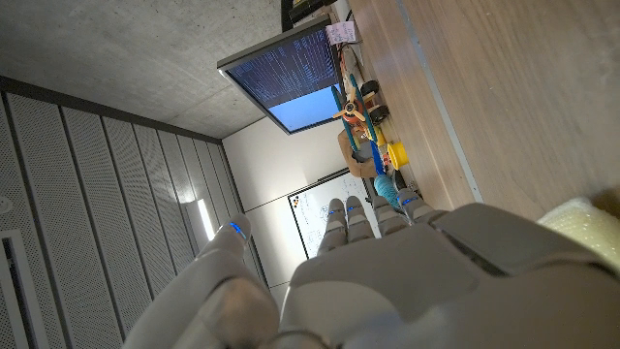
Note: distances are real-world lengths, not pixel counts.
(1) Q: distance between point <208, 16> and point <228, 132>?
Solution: 146cm
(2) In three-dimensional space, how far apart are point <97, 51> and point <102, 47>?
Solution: 4cm
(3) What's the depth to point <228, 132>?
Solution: 252cm
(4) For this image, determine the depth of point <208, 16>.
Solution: 115cm
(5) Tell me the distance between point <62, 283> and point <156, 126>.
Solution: 121cm
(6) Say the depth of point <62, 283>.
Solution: 98cm
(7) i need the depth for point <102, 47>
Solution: 110cm
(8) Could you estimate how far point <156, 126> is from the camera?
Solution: 180cm
